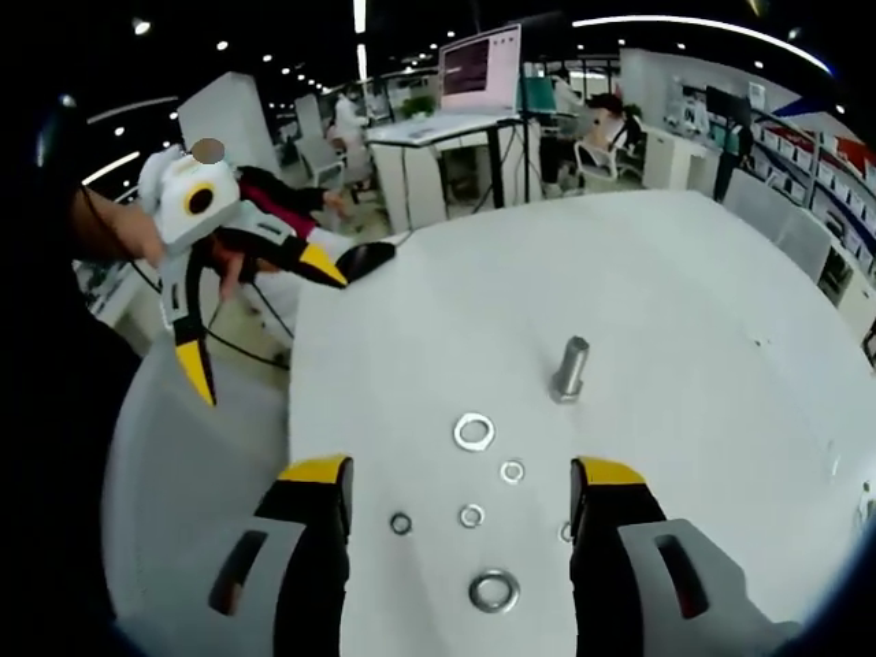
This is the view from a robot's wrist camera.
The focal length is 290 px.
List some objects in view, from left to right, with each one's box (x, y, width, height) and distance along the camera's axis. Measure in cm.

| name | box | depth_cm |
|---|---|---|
| office chair | [296, 137, 49, 53] | 207.7 |
| white desk | [367, 114, 175, 120] | 195.2 |
| metal washer | [389, 512, 23, 25] | 18.8 |
| silver metal nut | [453, 412, 42, 40] | 24.5 |
| silver metal nut | [459, 504, 26, 24] | 18.8 |
| silver metal nut | [500, 459, 26, 26] | 20.8 |
| silver metal bolt | [550, 335, 40, 69] | 22.5 |

